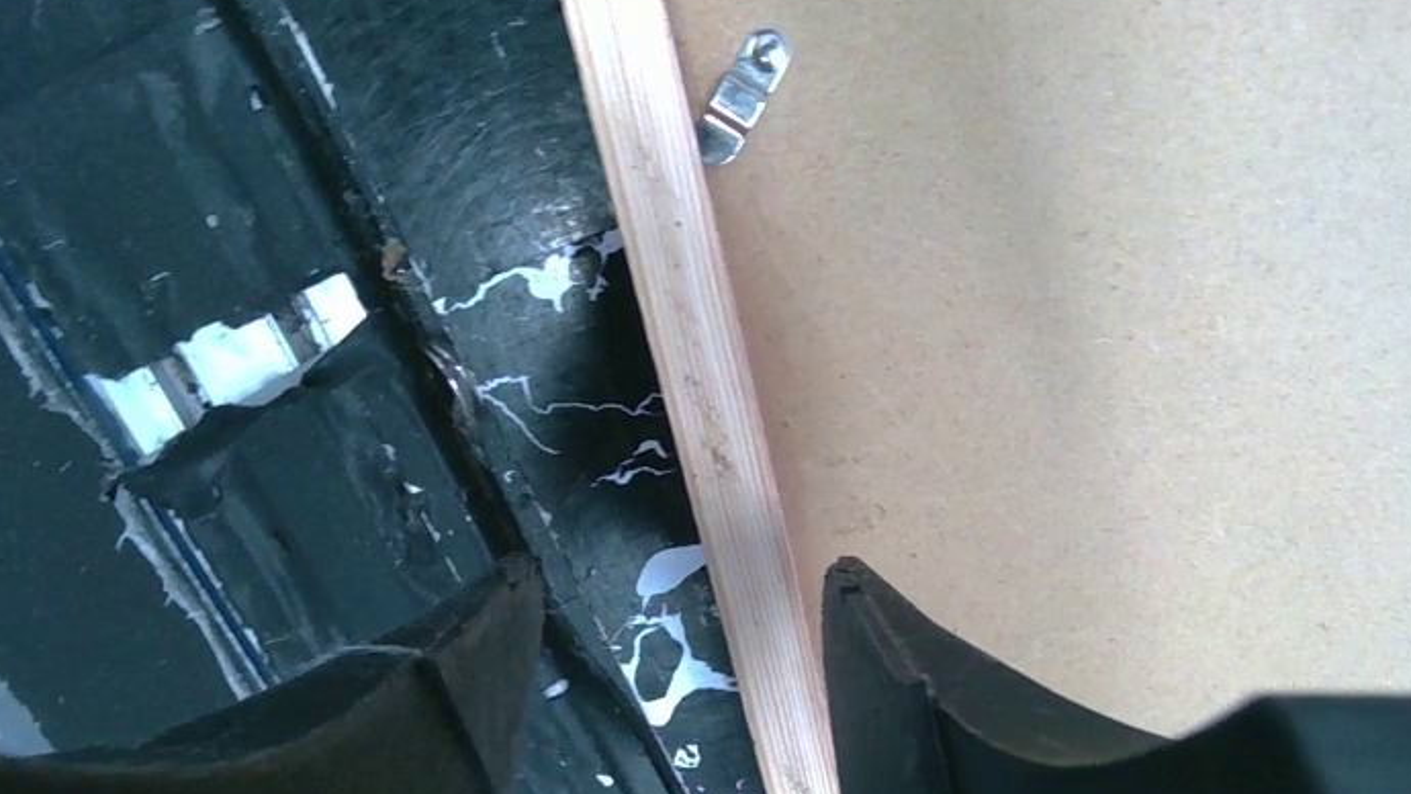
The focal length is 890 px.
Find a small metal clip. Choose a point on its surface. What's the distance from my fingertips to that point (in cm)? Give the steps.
Where the fingertips would meet: at (674, 574), depth ≈ 14.9 cm
Small metal clip: at (753, 76), depth ≈ 14.5 cm
Ahead = object depth - fingertip depth = 14.5 - 14.9 = -0.4 cm
Right of the fingertips ≈ 1.3 cm
Down from the fingertips ≈ -8.2 cm
Distance = √(ahead² + right² + down²) = √((-0.4)² + 1.3² + (-8.2)²) = 8.3 cm
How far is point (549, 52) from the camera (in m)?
0.154
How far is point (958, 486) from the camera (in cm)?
16.9
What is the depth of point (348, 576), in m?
0.189
